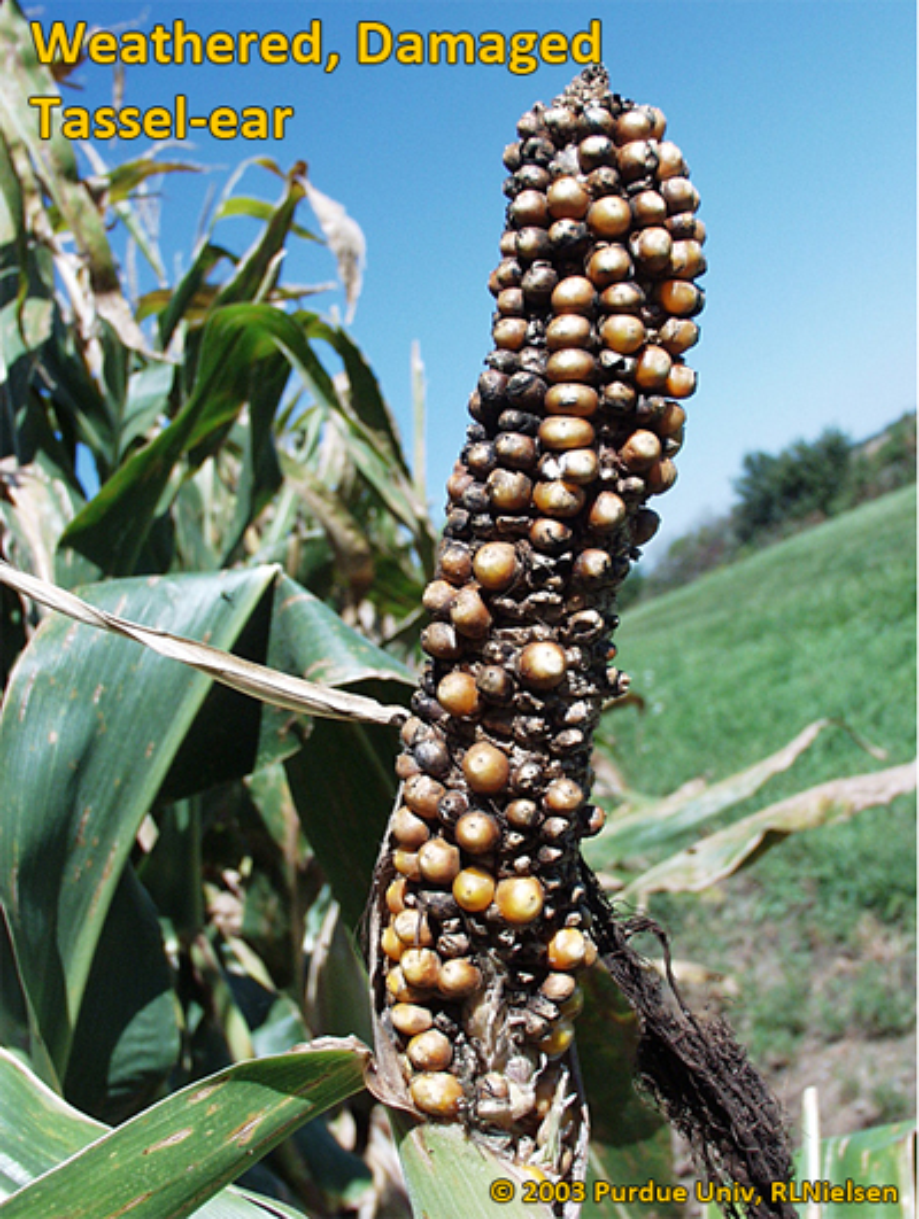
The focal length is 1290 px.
The surface at 499,632 further away than the green leaf @ 191,428? Answer yes or no.
Answer:
no
closer to camera: the surface at 302,974 or the surface at 407,1013?
Answer:
the surface at 407,1013
Distance between the green leaf @ 191,428 and the surface at 302,974 please
Measure in millimeters. No need to be exact.
Answer:
381 mm
Camera-to-surface at 547,444 range? Measure in millimeters. No need to be exact.
Answer:
426 mm
